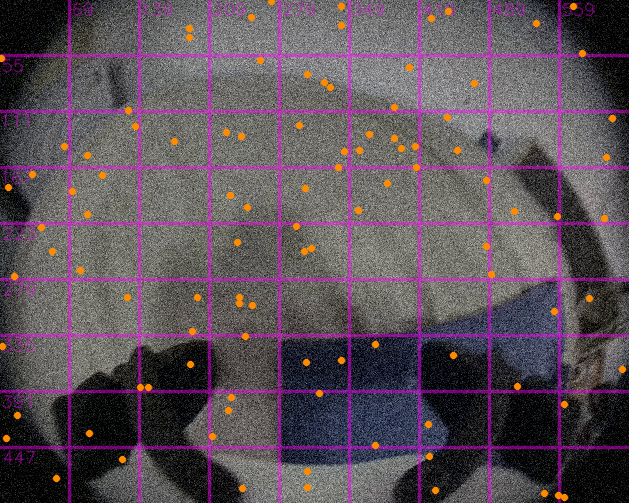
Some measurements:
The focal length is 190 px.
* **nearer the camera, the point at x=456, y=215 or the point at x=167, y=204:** the point at x=167, y=204
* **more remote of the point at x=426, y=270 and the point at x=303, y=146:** the point at x=303, y=146
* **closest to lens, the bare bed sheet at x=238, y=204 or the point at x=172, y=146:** the bare bed sheet at x=238, y=204
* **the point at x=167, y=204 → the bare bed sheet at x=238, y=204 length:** 6.4 cm
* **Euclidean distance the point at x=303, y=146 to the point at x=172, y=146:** 16.0 cm
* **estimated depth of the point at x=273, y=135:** 18.5 cm
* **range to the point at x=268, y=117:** 21.2 cm
